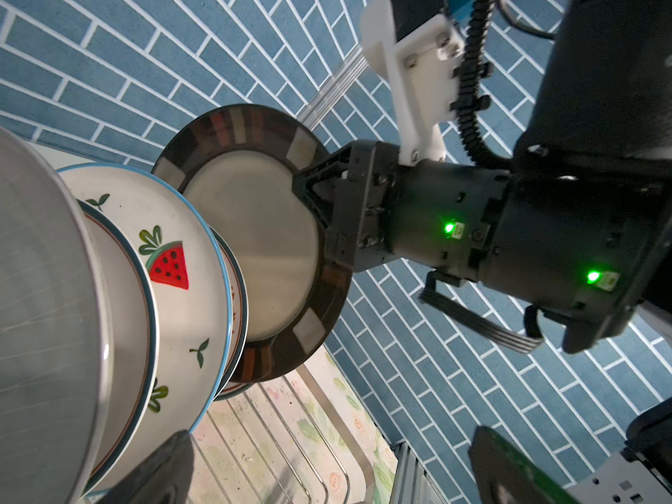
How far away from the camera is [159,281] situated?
19.9 centimetres

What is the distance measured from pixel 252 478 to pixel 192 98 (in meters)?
0.569

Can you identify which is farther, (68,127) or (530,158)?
(68,127)

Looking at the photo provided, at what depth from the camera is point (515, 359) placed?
0.585 metres

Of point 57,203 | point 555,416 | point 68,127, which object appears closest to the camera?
point 57,203

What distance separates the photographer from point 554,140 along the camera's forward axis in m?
0.105

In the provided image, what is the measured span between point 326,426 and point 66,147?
59.9 centimetres

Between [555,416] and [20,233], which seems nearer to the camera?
[20,233]

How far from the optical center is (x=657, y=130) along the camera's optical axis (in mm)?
89

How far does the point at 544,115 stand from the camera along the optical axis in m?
0.108

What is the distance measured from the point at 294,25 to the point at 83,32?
32.8cm

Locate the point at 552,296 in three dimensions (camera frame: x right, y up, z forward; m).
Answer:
(0.090, -0.018, 0.119)

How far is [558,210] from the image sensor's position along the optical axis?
115 mm

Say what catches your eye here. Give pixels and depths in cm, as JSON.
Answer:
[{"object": "red watermelon slice", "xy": [176, 280], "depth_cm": 20.0}, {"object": "plain grey plate", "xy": [11, 285], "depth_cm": 12.9}]

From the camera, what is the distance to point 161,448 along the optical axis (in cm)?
7.5

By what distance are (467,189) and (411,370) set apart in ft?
1.993

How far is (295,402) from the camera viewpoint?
0.455 metres

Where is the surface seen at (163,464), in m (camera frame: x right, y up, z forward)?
(-0.046, -0.052, 0.070)
